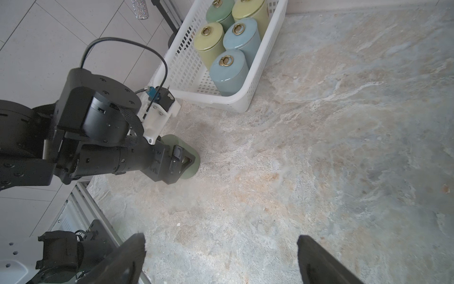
how do i move the hand so it points straight at the blue canister at pixel column 229, row 69, left/right and up/down
Answer: right: 16 millimeters, up: 78 millimeters
Tool tip moves 540 millimeters along its heading. Still short of the blue canister at pixel column 229, row 69 afterwards? Write 1 for yes and 0 for no.
Answer: 0
